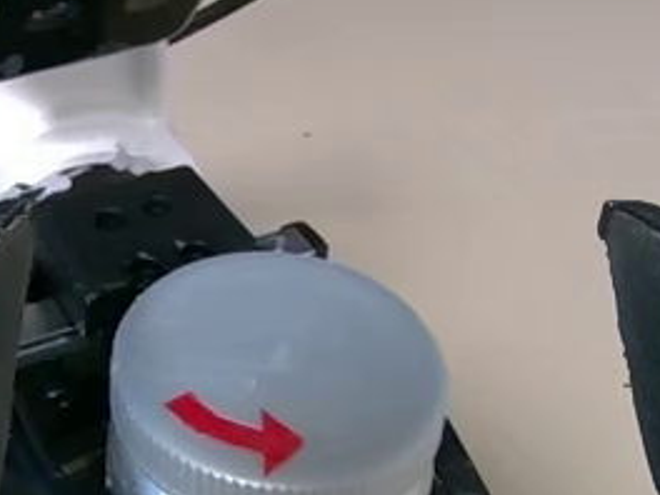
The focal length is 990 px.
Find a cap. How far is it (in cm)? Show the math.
Location: (273, 391)
Opposite edges: (111, 390), (443, 390)
Size in the image = 443 - 111 = 332 px
Physical size ≈ 4.4 cm
Distance from the camera = focal length · physical size / size in the image = 990 · 4.4 / 332 = 13.1 cm
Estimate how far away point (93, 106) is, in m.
0.198
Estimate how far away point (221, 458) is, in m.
0.119
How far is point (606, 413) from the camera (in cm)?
37.6
